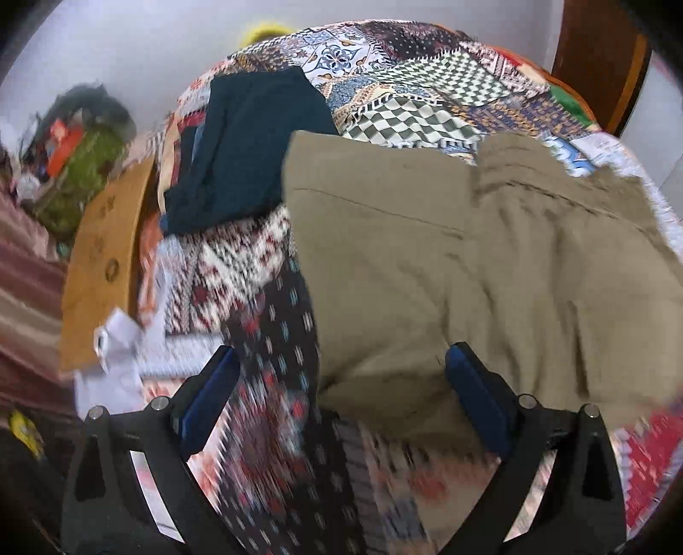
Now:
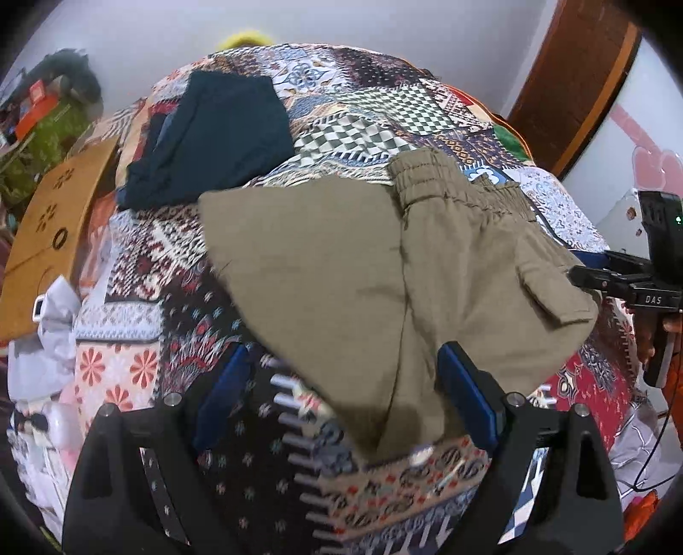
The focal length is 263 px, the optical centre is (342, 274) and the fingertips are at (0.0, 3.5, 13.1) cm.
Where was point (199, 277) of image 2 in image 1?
[258, 318]
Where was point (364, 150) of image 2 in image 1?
[422, 138]
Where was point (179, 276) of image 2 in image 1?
[238, 311]
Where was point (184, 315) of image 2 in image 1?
[248, 360]
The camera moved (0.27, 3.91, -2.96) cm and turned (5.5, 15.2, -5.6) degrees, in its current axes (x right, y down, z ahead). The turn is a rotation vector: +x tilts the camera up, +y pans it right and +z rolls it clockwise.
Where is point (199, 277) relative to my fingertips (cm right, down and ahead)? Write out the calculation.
Same point in image 1: (258, 318)
Lens distortion: significant, but it mostly cancels in the depth
Without the rotation = (258, 318) rotated by (-5.5, -15.2, 5.6) degrees = (163, 339)
Disparity in y = 339 - 277 = 62 px
Pixels from centre = 339 - 274 = 65 px
Depth = (focal length * move down - pixels from centre * move ahead) / disparity = (263 * 3.91 - 65 * (-2.96)) / 62 = (1028.33 - (-192.4)) / 62 = 1220.73 / 62 = 19.7 cm
Right of the camera ~ -12.0 cm
Down from the camera ~ 0.2 cm
From the fingertips = (right, down, depth) - fingertips = (-12.0, 0.2, 19.7) - (0.0, 3.5, 13.1) = (-12.0, -3.3, 6.6) cm
Between the fingers? no
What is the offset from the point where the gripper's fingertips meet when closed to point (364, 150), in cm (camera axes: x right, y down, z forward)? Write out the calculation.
Same point in image 1: (422, 138)
Lens distortion: too large to triangulate
Depth ~ 28.8 cm
Right of the camera ~ 2.6 cm
Down from the camera ~ -14.8 cm
From the fingertips = (right, down, depth) - fingertips = (2.6, -14.8, 28.8) - (0.0, 3.5, 13.1) = (2.6, -18.3, 15.7) cm
Between the fingers? no
